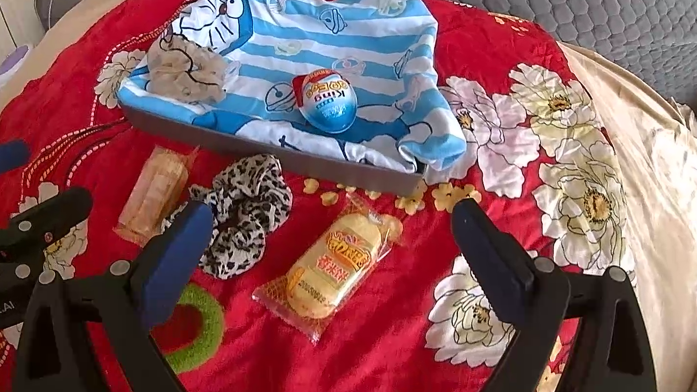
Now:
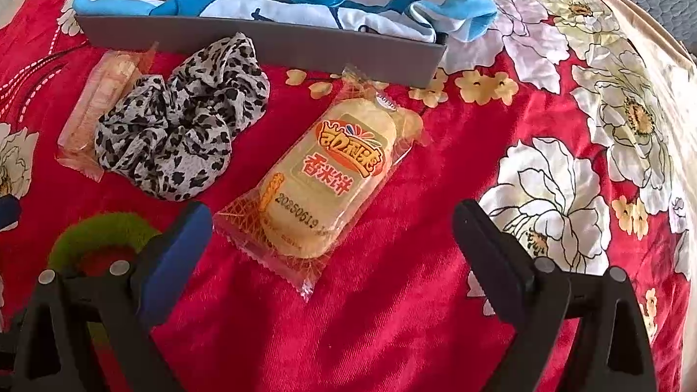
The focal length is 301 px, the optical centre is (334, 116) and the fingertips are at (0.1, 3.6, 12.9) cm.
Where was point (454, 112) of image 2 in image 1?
[427, 218]
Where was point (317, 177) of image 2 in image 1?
[326, 270]
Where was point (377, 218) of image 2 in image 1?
[364, 294]
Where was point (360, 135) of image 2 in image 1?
[356, 243]
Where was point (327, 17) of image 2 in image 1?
[337, 150]
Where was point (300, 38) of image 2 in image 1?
[315, 162]
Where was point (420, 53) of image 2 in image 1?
[404, 179]
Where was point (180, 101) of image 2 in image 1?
[226, 206]
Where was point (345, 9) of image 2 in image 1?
[350, 144]
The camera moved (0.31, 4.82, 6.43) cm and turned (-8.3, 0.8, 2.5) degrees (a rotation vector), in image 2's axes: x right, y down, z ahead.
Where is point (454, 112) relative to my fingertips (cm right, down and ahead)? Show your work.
In image 1: (427, 218)
Lens distortion: too large to triangulate
Estimated depth ≈ 16.9 cm
Right of the camera ≈ 7.1 cm
Down from the camera ≈ -0.3 cm
From the fingertips = (right, down, depth) − fingertips = (7.1, -0.3, 16.9) − (0.1, 3.6, 12.9) = (7.0, -3.9, 4.0) cm
If I closed now, would that point be between the fingertips? no
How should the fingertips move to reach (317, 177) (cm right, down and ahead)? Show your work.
In image 1: (326, 270)
Lens distortion: too large to triangulate
Estimated depth ≈ 12.5 cm
Right of the camera = (x − centre x) × depth / focal length = (317 − 334) × 12.5 / 301 = -0.7 cm
Down from the camera = (y − centre y) × depth / focal length = (177 − 116) × 12.5 / 301 = 2.5 cm
From the fingertips = (right, down, depth) − fingertips = (-0.7, 2.5, 12.5) − (0.1, 3.6, 12.9) = (-0.8, -1.1, -0.4) cm
If I closed now, would that point be between the fingertips? maybe
